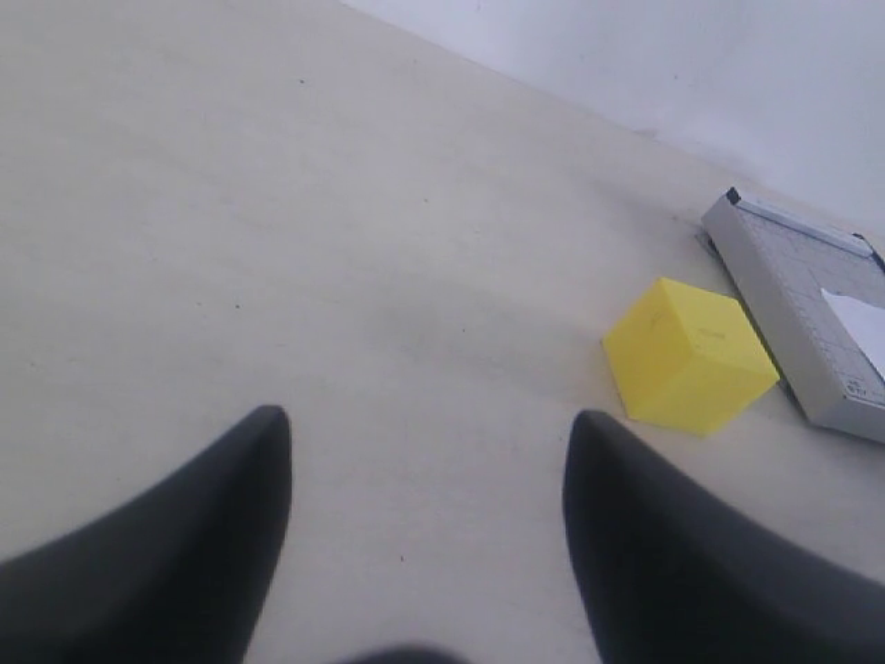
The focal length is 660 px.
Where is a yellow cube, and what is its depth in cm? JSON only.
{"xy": [686, 357], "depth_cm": 35.4}
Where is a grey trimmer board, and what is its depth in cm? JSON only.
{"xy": [795, 263], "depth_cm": 54.6}
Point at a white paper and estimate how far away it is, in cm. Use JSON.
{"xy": [859, 313], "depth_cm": 53.3}
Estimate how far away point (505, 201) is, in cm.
49.7
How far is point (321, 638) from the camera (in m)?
0.240
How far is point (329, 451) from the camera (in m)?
0.291
